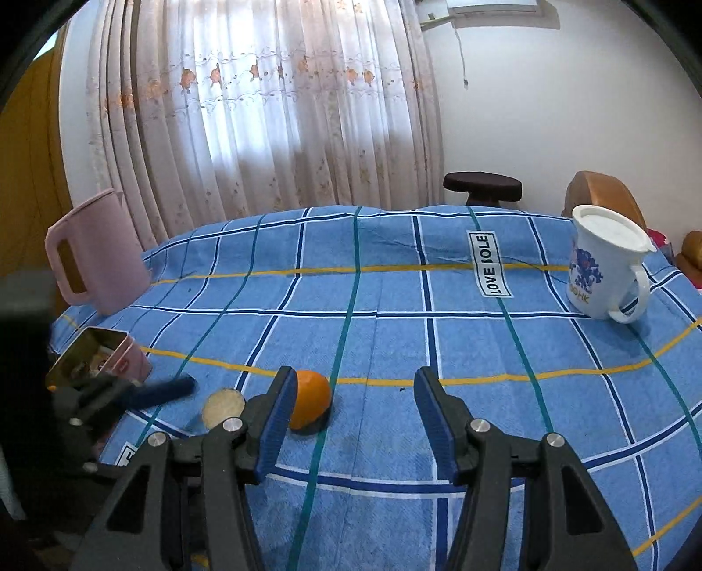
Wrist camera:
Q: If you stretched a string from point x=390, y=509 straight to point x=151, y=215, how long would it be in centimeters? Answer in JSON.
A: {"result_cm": 115.6}
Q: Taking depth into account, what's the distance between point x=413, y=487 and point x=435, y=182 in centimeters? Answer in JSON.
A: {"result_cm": 241.1}
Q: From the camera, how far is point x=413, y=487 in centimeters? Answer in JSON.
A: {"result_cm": 12.1}
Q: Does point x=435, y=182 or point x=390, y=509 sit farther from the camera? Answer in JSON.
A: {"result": "point x=435, y=182"}
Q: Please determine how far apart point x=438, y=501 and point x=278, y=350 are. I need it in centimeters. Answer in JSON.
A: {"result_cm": 17.7}
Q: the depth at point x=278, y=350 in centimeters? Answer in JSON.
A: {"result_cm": 23.2}
